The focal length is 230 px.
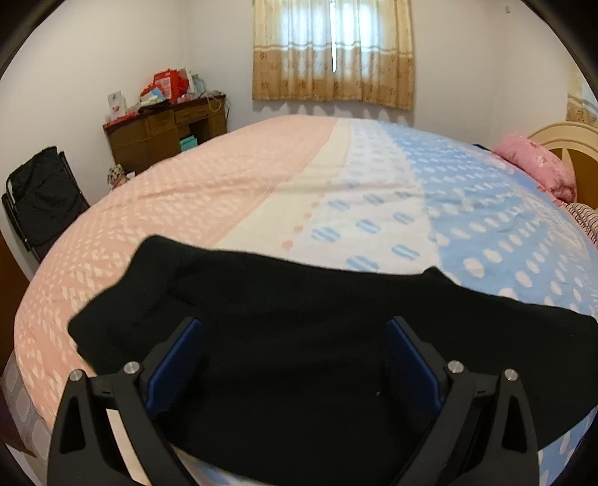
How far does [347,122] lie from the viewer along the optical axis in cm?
95.6

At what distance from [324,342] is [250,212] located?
0.183m

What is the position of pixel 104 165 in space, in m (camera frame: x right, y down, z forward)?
(-1.531, -0.737, 1.310)

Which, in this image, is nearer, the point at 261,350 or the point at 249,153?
the point at 261,350

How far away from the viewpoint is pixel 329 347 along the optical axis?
5.05 inches

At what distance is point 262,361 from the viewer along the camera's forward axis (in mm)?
117

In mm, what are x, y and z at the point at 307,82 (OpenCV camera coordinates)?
(140, -1557, 1629)

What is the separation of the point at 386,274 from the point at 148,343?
16.9cm

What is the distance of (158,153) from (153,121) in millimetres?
251

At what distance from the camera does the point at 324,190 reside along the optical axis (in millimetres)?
315

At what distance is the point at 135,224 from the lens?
0.784ft

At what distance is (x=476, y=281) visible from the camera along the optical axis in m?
0.175

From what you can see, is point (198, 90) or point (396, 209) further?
point (198, 90)

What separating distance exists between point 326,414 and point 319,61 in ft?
7.475

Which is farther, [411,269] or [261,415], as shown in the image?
[411,269]

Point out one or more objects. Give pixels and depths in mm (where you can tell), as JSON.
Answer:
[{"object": "pink pillow", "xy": [535, 168]}, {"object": "black pants", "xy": [299, 337], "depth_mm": 133}]

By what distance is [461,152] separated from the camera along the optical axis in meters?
0.684

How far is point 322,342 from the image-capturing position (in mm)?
131
